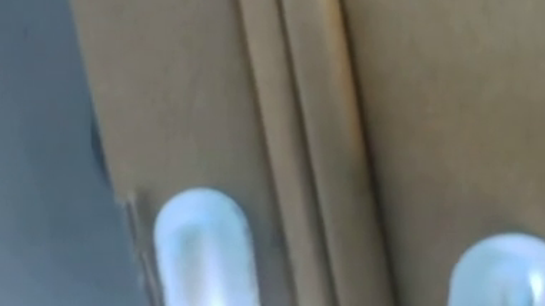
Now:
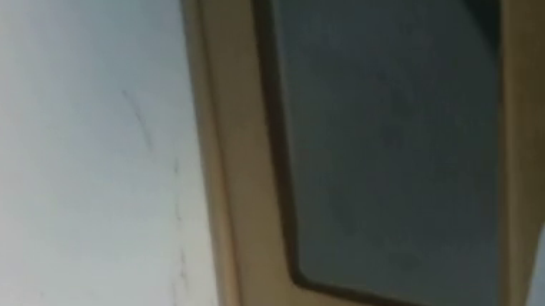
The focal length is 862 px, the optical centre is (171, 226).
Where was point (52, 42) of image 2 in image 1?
out of view
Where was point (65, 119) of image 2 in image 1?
out of view
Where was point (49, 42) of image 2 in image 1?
out of view
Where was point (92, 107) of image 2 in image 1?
out of view
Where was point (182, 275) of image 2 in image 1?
out of view
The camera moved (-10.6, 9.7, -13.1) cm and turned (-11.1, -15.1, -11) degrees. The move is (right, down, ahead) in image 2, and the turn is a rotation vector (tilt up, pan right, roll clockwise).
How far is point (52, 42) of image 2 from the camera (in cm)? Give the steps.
Same point in image 1: out of view, so can't triangulate
Estimated depth: about 26.1 cm
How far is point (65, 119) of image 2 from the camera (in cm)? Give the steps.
Same point in image 1: out of view, so can't triangulate
Estimated depth: about 26.8 cm
